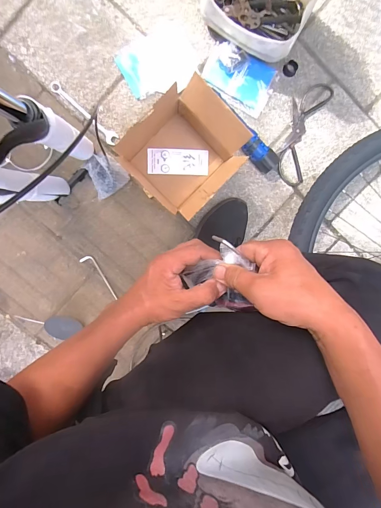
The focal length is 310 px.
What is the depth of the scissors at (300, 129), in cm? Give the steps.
Opposite edges: (322, 83), (286, 184)
Real span across the line of sight ≈ 26.5 cm
Span in pixels = √((322 - 286)² + (184 - 83)²) = 107 px
Depth = focal length · real span / span in pixels = 310 · 26.5 / 107 = 76.8 cm
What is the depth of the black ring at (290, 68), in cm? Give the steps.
Opposite edges: (290, 59), (290, 77)
Real span across the line of sight ≈ 4.2 cm
Span in pixels = 77 - 59 = 18 px
Depth = focal length · real span / span in pixels = 310 · 4.2 / 18 = 72.3 cm
